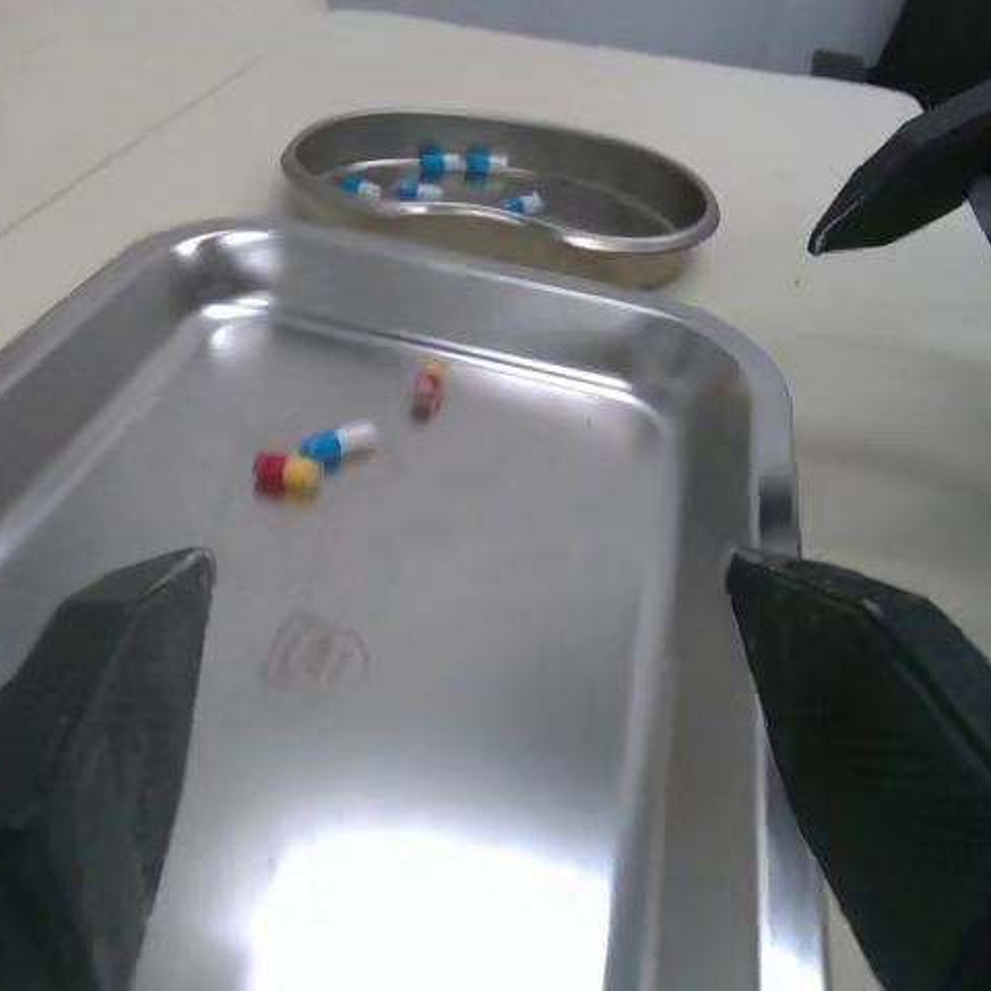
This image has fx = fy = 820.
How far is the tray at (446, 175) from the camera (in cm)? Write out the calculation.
Real span ≈ 17.6 cm
Edge pixels: (289, 143), (713, 232)
Apparent span = √((713 − 289)² + (232 − 143)²) = 433 px
Distance from the camera = focal length × real span / apparent span = 820 × 17.6 / 433 = 33.3 cm
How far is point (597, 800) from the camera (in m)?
0.161
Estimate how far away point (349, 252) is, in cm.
28.5
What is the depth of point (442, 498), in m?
0.224
